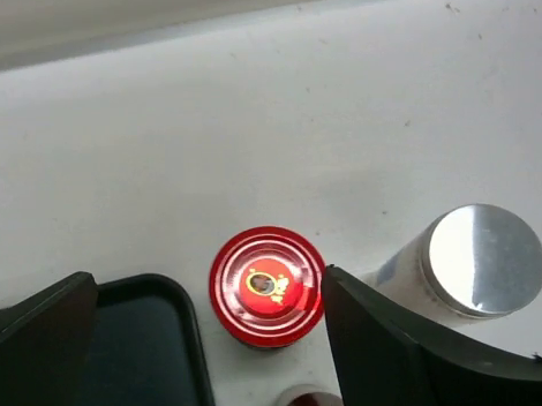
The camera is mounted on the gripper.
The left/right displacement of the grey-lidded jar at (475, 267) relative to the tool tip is 133 millimeters to the right.
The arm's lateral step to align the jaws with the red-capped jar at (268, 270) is 30 millimeters to the right.
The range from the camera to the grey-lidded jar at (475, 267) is 227 millimeters.
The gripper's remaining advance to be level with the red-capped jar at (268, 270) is 59 millimeters.
